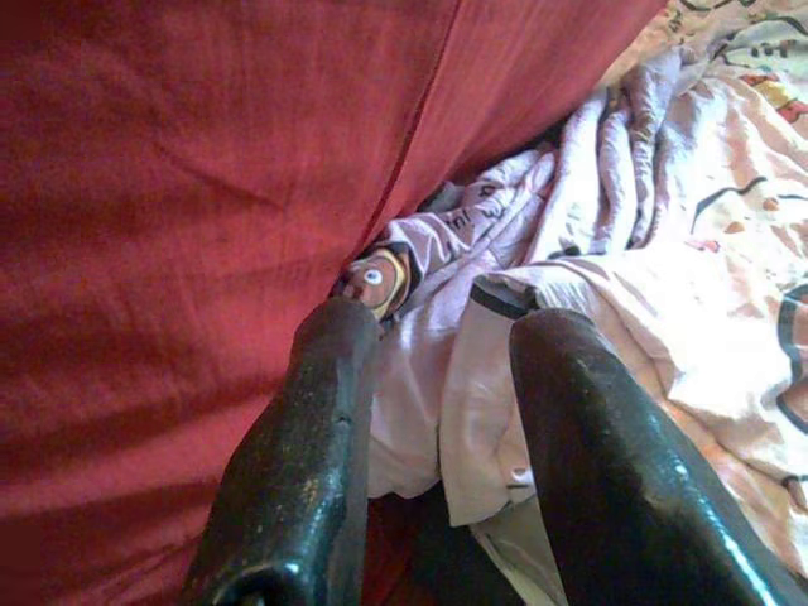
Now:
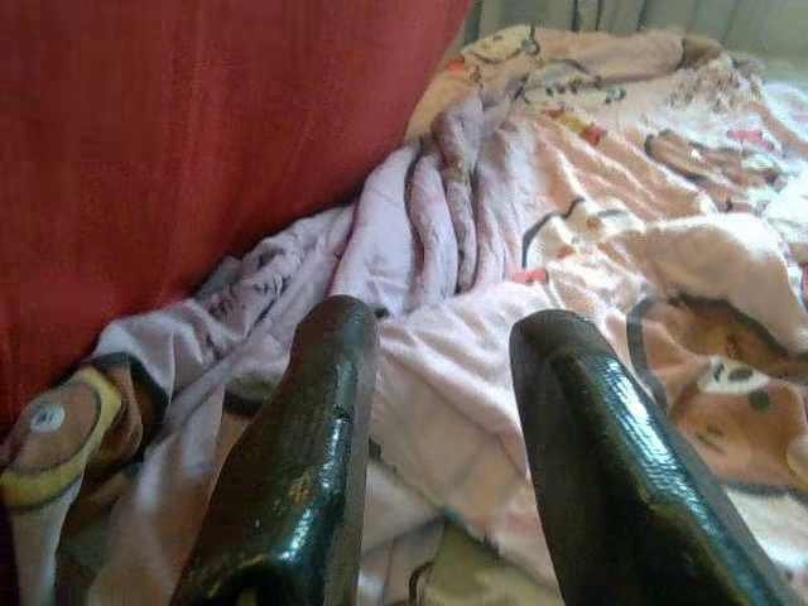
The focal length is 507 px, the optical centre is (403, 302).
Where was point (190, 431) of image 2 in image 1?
[433, 306]
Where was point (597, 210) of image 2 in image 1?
[778, 192]
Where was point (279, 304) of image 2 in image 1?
[497, 228]
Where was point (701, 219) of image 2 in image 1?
out of view
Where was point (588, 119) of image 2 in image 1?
[792, 92]
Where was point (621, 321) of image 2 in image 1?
[777, 299]
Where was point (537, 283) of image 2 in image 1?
[707, 251]
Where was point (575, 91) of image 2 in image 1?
[784, 55]
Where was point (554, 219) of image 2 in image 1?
[731, 193]
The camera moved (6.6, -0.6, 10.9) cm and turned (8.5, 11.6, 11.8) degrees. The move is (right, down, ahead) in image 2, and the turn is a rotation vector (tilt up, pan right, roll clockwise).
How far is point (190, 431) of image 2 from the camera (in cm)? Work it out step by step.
In image 1: (433, 306)
Lens distortion: small
Corrected for the turn = (433, 306) rotated by (-8.5, -11.6, -11.8) degrees = (338, 386)
Disparity in x = 338 - 190 = 148 px
Pixels from centre = 338 - 403 = -65 px
Depth = (focal length · move right - pixels from centre · move ahead) / disparity = (507 · 6.6 - (-65) · 10.9) / 148 = (3346.2 - (-708.5)) / 148 = 4054.7 / 148 = 27.4 cm
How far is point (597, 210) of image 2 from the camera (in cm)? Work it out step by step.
In image 1: (778, 192)
Lens distortion: too large to triangulate
Estimated depth ≈ 56.6 cm
